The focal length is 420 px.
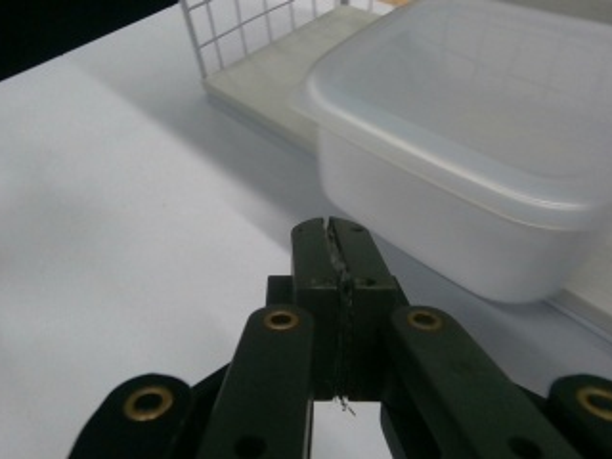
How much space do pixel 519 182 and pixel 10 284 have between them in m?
0.24

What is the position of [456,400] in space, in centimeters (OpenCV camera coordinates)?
(2.0, 2.2, 5.5)

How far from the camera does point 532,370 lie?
0.17m

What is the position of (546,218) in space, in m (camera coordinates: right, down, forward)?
(0.071, -0.003, 0.125)

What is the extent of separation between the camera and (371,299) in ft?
0.26

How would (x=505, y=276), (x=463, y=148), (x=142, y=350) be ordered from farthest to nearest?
1. (x=142, y=350)
2. (x=505, y=276)
3. (x=463, y=148)

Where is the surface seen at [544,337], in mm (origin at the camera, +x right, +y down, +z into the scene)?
(99, 45, 175)

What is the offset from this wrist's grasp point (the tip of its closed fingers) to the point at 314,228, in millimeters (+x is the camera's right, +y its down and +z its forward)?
(-3, -7, 3)

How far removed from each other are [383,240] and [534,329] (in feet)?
0.25

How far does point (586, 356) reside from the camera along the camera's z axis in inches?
6.64

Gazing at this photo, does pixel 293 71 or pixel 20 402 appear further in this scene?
pixel 293 71

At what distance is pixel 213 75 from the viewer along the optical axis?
0.996 feet

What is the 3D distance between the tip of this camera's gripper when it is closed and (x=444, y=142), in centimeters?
6.3

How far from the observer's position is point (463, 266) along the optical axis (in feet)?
0.58

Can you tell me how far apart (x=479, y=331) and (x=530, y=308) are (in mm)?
26

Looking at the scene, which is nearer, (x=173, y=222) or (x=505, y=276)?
(x=505, y=276)

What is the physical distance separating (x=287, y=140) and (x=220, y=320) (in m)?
0.13

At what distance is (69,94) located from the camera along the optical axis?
1.094ft

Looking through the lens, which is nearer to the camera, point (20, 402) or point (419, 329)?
point (419, 329)

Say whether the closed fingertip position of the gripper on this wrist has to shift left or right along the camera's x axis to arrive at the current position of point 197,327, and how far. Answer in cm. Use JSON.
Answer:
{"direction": "left", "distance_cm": 5.5}

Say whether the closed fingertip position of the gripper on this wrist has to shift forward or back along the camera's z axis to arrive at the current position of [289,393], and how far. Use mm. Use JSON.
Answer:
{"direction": "back", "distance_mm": 56}

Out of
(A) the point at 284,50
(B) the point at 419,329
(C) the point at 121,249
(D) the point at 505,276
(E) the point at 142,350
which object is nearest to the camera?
(B) the point at 419,329

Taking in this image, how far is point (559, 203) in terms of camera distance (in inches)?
4.79

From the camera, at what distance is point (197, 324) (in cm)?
19.3

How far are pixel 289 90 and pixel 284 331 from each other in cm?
23.9

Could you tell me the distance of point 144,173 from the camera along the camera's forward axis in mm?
264

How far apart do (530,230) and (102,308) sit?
190 mm
